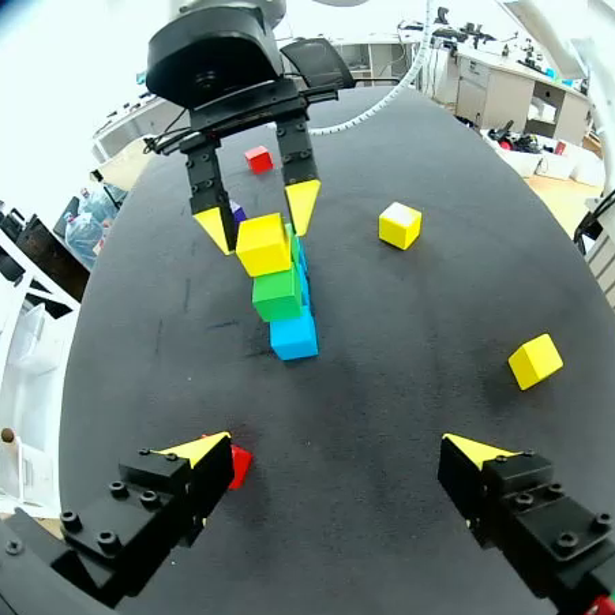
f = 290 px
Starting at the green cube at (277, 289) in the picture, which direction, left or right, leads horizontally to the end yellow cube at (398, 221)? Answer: right
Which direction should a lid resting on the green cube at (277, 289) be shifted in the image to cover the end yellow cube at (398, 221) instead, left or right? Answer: right
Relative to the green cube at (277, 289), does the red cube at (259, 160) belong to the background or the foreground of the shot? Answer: the background
